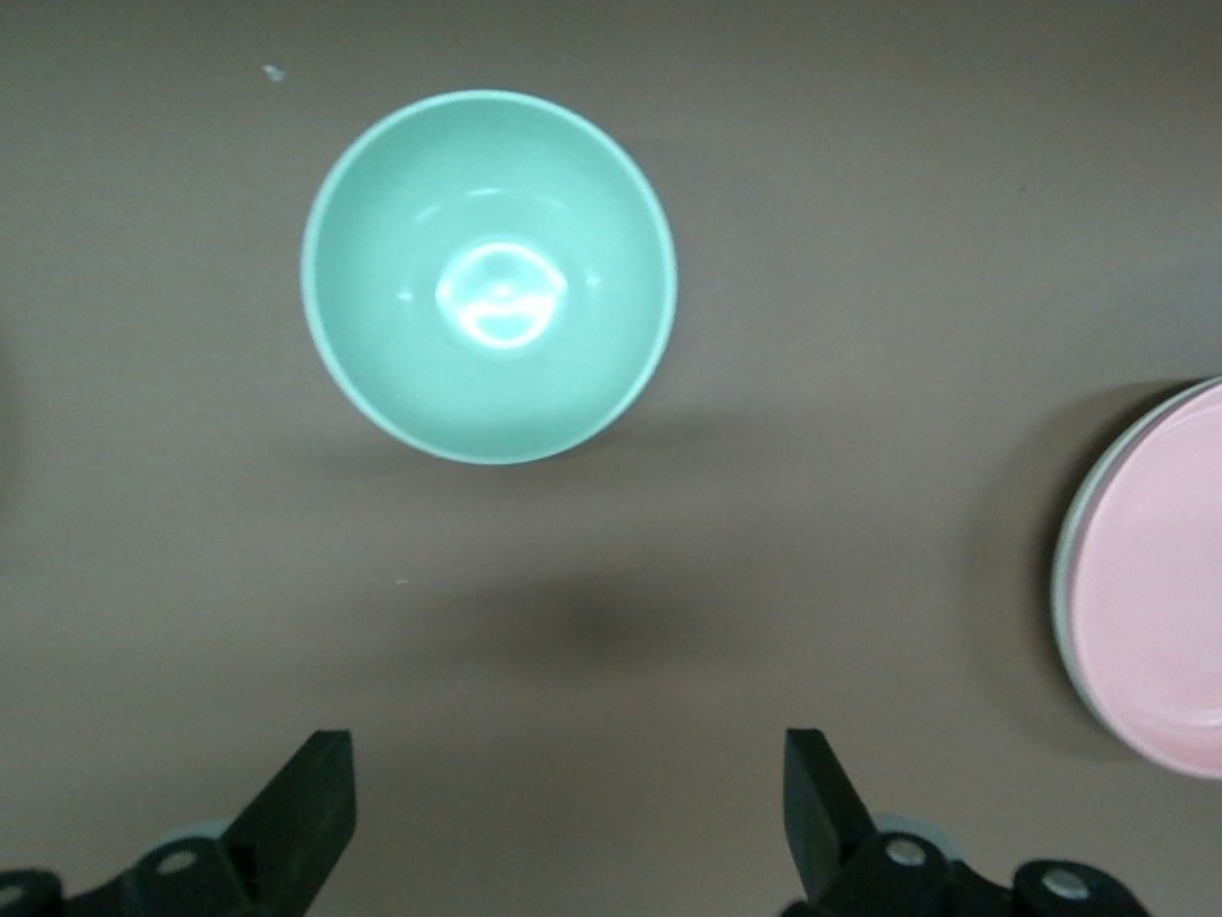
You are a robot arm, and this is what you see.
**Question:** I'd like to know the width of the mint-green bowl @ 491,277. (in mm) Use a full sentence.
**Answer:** The mint-green bowl @ 491,277 measures 133 millimeters across.

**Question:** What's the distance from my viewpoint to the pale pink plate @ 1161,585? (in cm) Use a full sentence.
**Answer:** Along the camera's viewing axis, the pale pink plate @ 1161,585 is 35.7 centimeters out.

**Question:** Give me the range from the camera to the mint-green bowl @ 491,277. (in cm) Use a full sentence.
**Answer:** The mint-green bowl @ 491,277 appears at a camera distance of 31.3 centimeters.

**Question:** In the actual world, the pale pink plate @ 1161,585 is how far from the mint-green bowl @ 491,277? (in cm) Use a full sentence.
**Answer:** The pale pink plate @ 1161,585 and the mint-green bowl @ 491,277 sit about 34.9 centimeters from each other.

